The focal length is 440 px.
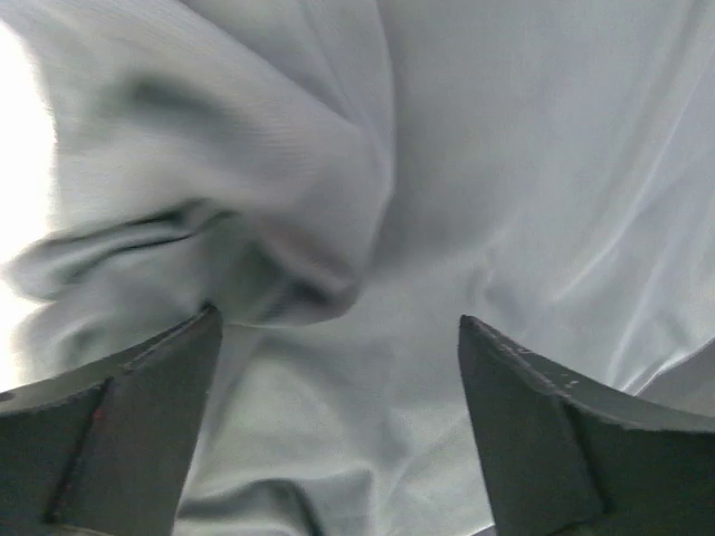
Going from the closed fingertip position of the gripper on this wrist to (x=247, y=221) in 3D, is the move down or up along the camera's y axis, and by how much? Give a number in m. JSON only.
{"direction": "up", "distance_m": 0.034}

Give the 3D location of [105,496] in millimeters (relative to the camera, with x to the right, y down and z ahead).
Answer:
(-48, 43, 82)

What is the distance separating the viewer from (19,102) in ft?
0.46

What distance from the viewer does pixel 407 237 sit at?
0.20 meters

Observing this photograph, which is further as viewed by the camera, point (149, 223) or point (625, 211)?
point (625, 211)

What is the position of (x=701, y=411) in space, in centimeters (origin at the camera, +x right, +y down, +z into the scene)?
(24.1, 9.8, 30.2)

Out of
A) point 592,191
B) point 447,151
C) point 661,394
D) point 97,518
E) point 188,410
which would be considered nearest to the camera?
point 97,518

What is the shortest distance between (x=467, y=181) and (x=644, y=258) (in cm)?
12.3

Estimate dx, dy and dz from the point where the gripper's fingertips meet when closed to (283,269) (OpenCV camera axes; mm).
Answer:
(-20, -18, 6)

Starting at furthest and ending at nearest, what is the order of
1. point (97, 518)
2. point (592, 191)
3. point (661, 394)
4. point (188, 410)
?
point (661, 394) > point (592, 191) > point (188, 410) > point (97, 518)

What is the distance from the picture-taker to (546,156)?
0.658ft

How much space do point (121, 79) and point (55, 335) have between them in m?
0.08

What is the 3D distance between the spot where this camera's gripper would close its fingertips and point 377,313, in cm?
5.9

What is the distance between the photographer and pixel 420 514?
9.59 inches

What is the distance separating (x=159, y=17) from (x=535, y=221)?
176 millimetres

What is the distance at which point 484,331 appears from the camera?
0.12 m

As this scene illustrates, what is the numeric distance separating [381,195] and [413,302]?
5.6 centimetres

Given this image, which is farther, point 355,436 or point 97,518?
point 355,436

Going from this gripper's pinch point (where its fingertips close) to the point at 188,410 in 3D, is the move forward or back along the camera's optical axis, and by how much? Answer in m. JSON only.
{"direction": "back", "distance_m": 0.028}

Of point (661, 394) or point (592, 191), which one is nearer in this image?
point (592, 191)

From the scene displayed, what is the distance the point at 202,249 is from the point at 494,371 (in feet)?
0.31

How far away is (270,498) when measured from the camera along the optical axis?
218 millimetres

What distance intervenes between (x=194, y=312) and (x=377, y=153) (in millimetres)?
92

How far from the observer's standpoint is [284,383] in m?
0.21

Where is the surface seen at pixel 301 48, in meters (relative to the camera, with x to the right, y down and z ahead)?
(-0.020, -0.081, 0.157)

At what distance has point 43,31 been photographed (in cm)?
13.5

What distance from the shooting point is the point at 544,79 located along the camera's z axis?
187 mm
